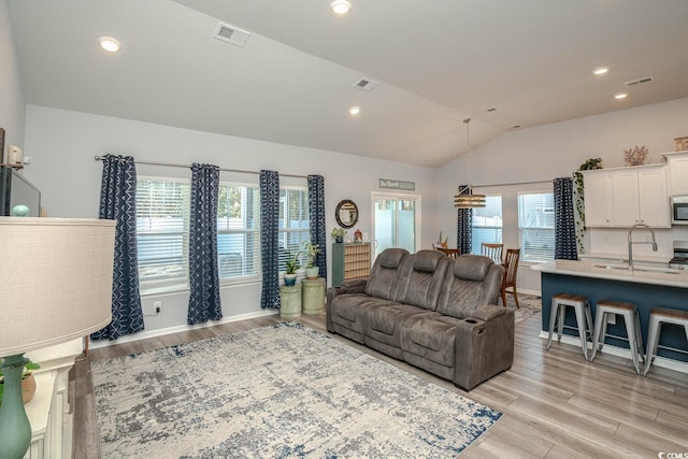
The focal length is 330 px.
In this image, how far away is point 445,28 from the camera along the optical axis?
123 inches

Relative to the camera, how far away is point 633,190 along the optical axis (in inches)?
209

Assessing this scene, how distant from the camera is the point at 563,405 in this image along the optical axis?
2756 mm

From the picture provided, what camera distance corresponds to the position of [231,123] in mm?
4746

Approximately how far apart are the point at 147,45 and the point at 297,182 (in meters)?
3.03

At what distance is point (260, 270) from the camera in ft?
17.8

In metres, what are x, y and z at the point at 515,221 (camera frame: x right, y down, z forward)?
(3.77, -0.17, 7.22)

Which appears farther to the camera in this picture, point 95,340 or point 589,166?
point 589,166

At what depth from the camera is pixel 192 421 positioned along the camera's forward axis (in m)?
2.54

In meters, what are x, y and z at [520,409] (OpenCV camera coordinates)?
(1.46, 1.48, 2.71)

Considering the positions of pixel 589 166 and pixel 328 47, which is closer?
pixel 328 47

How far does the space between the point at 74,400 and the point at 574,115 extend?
815 centimetres

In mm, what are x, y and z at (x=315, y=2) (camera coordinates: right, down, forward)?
(-237, -1886, 2734)

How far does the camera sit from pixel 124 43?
312cm

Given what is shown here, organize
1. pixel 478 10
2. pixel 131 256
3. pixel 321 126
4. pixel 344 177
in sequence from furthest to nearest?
pixel 344 177 > pixel 321 126 > pixel 131 256 > pixel 478 10

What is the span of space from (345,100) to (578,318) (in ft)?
13.2

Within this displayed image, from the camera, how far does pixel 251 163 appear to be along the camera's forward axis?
530 cm

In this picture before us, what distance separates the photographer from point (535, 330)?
15.4 ft

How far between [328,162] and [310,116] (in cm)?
143

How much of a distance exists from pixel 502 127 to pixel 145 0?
253 inches

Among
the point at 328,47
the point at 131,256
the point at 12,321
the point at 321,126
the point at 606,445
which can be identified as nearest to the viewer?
the point at 12,321

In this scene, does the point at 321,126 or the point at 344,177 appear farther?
the point at 344,177

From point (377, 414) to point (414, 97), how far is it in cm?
429
